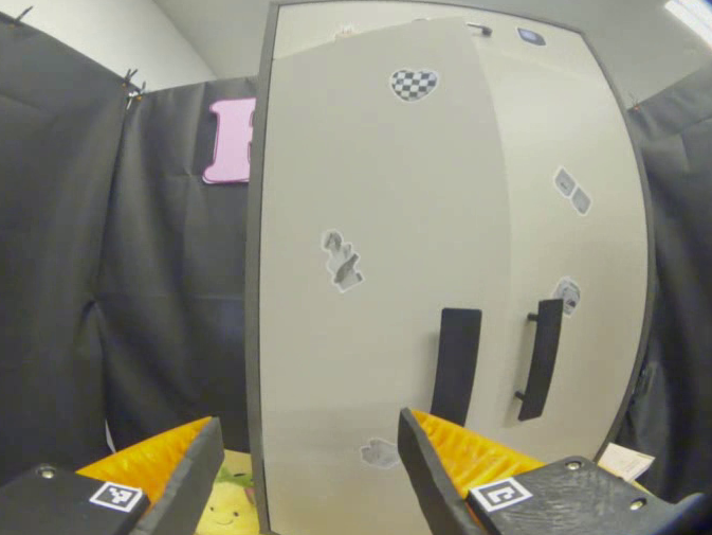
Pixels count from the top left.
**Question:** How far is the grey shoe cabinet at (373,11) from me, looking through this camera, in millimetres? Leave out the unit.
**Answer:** 379

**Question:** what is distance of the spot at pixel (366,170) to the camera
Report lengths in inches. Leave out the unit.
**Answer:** 13.3

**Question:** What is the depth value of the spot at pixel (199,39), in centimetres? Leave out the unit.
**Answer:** 170.3

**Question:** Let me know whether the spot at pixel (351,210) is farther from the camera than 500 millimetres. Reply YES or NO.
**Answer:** NO

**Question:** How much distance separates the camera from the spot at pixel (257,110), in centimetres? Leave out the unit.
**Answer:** 38.4

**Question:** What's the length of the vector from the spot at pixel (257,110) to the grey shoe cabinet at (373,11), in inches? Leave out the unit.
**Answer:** 10.8

